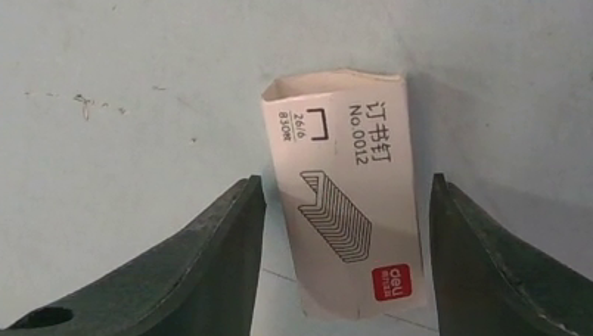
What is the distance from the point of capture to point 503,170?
0.499ft

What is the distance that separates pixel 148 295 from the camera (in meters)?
0.085

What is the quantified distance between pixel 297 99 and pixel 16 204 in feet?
0.266

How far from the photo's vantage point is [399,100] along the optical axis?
0.129 metres

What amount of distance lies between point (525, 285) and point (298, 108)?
63 millimetres

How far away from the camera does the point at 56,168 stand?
0.162 m

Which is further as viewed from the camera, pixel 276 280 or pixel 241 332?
pixel 276 280

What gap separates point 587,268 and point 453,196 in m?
0.059

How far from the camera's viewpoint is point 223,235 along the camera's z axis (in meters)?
0.108

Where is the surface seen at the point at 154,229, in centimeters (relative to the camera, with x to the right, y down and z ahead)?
(-3.5, 1.5, 16.5)

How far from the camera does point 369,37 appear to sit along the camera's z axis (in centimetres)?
14.3

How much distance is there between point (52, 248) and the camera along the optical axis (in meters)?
0.170

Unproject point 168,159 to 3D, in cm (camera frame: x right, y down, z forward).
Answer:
(-3.1, -0.2, 15.8)

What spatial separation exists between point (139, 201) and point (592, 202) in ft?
0.369

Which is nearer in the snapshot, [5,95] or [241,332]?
[241,332]

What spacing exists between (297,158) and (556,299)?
6.8 centimetres

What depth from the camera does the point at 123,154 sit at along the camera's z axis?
0.159 meters

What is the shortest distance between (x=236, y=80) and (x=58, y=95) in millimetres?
43

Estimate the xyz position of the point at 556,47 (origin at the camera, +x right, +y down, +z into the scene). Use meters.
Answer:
(0.060, -0.028, 0.141)

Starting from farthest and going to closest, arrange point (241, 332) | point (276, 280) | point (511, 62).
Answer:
point (276, 280) → point (511, 62) → point (241, 332)

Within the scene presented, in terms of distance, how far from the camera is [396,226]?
14.2 centimetres

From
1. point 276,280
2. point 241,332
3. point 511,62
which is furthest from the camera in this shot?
point 276,280

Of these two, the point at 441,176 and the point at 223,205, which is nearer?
the point at 223,205
